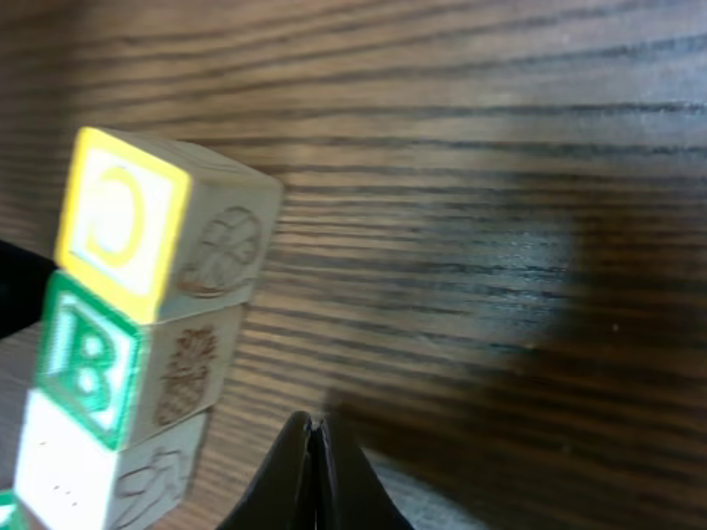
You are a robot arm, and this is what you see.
deeper object, the point at 706,41 vs the point at 215,318	the point at 215,318
closer to viewer the point at 265,245 vs the point at 71,71	the point at 265,245
sensor-to-point at 684,460 distance	0.078 m
the point at 277,352 depth value	0.109 m
depth reading for the point at 174,340	0.092 m
point-to-point distance the point at 174,340–the point at 265,245	0.029 m
the point at 684,460–the point at 706,41 distance	0.063 m
